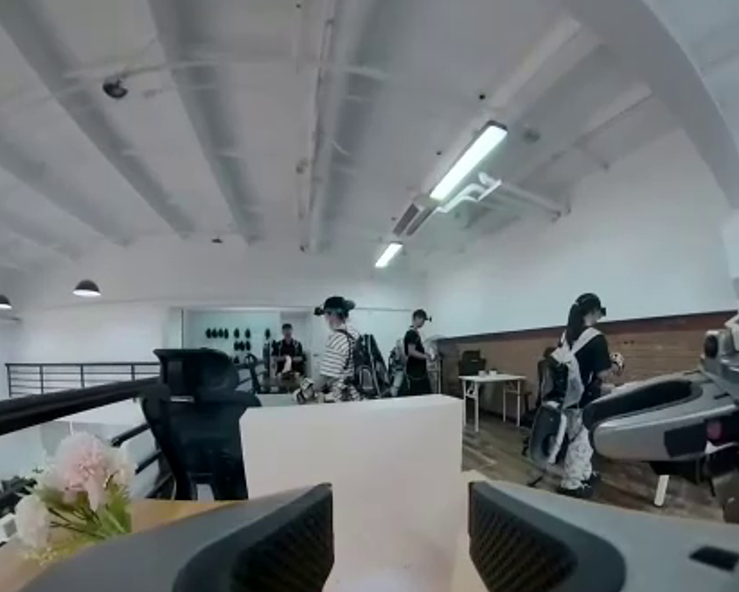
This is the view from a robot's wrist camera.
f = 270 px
1. Distance of the spot at (173, 335) from the lens, in centimeters? A rough figure will do. Don't use digits.
Five hundred eighteen centimetres.
2. From where the camera stands, is the spot at (502, 362) or the spot at (383, 130) closer?
The spot at (383, 130).
3. Estimate how far from the lens the spot at (256, 326) is. Use centimeters. A rough figure will do. Don't use digits.
Five hundred seventy-three centimetres.
4. Say how far the spot at (173, 335) is from the spot at (468, 321). Use centimeters. A rough figure will do. Don't use digits.
Six hundred one centimetres.
5. How much is the distance from the spot at (462, 378) to the spot at (502, 362), in centimeters? A rough figure will do. Don't use digits.
Seventy-six centimetres.
6. quick check: the spot at (468, 321) or the spot at (462, 378) closer to cam?
The spot at (462, 378).
7. Guess how far the spot at (356, 376) is from the lens. Use centimeters. A rough figure will do. Don't use digits.
One hundred seventy-nine centimetres.
8. Give me the direct distance from the spot at (383, 130) to the spot at (256, 326). Use centimeters. A rough figure will do. Don't use digits.
Four hundred fifty-eight centimetres.
